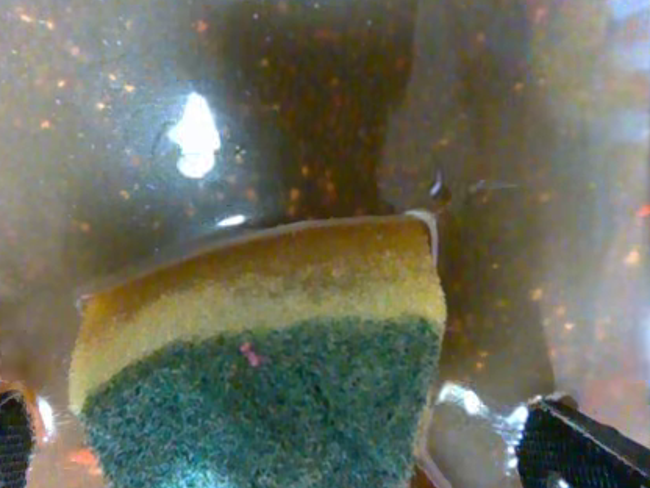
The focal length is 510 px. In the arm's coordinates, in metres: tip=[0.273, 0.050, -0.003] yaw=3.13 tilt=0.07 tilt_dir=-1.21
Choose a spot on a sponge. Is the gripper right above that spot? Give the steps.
Sponge: pixel (263, 363)
Spot straight below the gripper: (271, 420)
Gap right in the picture: about 0.000 m
Gap up in the picture: about 0.024 m
Picture right, in the arm's axes = (cos(yaw), sin(yaw)) = (cos(3.13), sin(3.13)) = (-1.000, 0.012)
Picture up, in the arm's axes = (-sin(yaw), cos(yaw)) = (-0.012, -1.000)
Move = gap right * picture right + gap up * picture up = 0.000 * (-1.000, 0.012) + 0.024 * (-0.012, -1.000) = (0.000, -0.024) m
New position = tip + move = (0.273, 0.050) + (0.000, -0.024) = (0.273, 0.026) m
Distance to move = sqrt(0.000^2 + (-0.024)^2) = 0.024 m
Lined up (within 0.02 m)? 0.024 >= 0.02, so no
